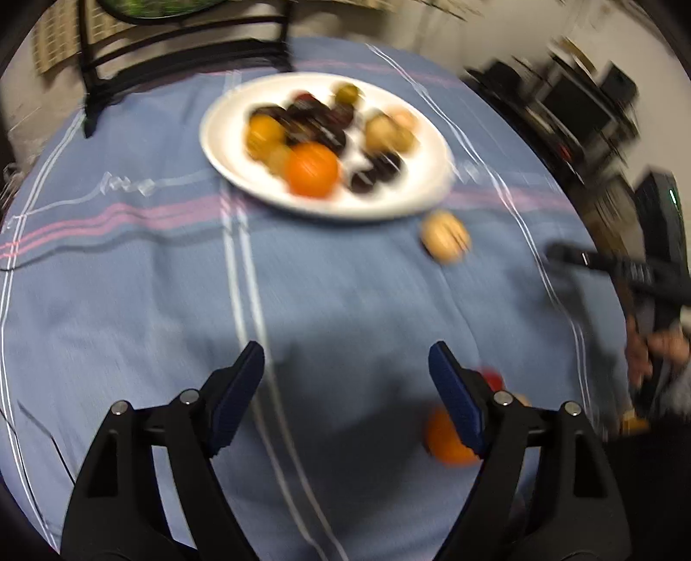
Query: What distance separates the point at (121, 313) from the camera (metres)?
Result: Roughly 0.139m.
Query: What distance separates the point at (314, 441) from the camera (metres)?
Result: Roughly 0.139m.
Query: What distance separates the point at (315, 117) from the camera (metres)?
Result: Roughly 0.233m.
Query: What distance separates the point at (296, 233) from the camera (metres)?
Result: Roughly 0.205m.
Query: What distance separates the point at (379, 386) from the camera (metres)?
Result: Roughly 0.164m.
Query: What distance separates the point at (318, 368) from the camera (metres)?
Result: Roughly 0.163m.
